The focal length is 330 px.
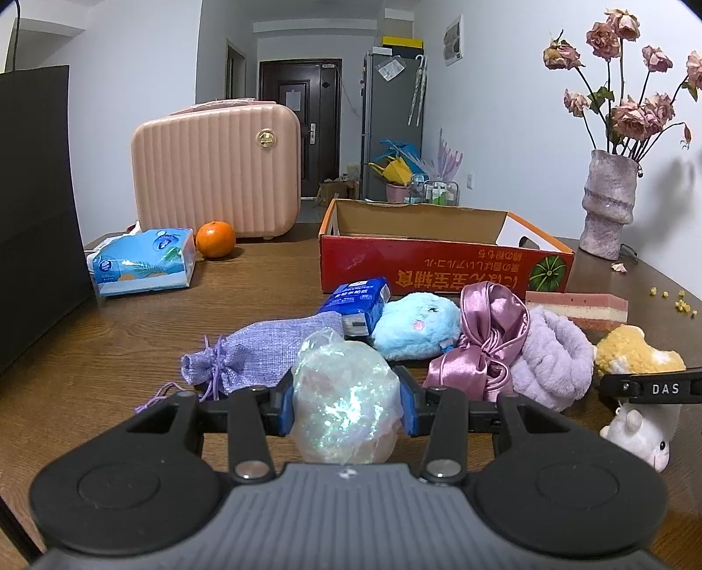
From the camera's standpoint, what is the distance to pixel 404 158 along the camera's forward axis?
2.55 metres

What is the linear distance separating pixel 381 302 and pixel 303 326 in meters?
0.09

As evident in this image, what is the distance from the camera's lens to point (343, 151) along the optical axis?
4.46m

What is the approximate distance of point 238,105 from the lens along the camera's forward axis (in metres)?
0.49

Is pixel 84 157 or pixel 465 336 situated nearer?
pixel 465 336

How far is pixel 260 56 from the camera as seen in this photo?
143.21 inches

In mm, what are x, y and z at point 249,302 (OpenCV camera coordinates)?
(-113, 10, 361)

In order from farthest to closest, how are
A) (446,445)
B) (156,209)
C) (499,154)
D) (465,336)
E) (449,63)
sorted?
(449,63) > (499,154) > (156,209) > (465,336) > (446,445)

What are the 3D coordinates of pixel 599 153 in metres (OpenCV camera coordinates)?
(0.543, -0.305, 0.509)

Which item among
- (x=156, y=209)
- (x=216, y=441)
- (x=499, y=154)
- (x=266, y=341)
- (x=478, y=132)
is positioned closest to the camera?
(x=216, y=441)

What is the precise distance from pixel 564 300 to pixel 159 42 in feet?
10.44

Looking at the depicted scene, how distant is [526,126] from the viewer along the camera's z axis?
115.6cm

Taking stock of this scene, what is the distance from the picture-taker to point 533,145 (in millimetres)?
1136

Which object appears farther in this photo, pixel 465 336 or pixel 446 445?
pixel 465 336

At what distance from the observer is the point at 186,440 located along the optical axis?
0.07 metres

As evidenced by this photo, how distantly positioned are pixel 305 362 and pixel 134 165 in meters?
0.55

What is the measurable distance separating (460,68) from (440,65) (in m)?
0.48

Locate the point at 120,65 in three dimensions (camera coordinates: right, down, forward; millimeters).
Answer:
(-2024, -2022, 1814)

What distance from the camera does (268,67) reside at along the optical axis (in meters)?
3.76

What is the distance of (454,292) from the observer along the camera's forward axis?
0.38m

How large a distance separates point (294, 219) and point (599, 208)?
0.64m

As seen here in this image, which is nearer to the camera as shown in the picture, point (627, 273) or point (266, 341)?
point (266, 341)

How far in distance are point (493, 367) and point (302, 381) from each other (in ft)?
0.50
